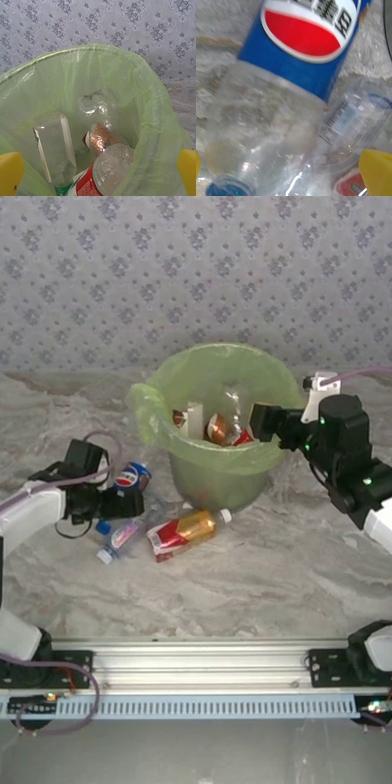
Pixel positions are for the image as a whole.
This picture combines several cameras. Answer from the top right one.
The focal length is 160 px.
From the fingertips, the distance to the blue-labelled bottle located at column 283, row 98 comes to 2.0 in.
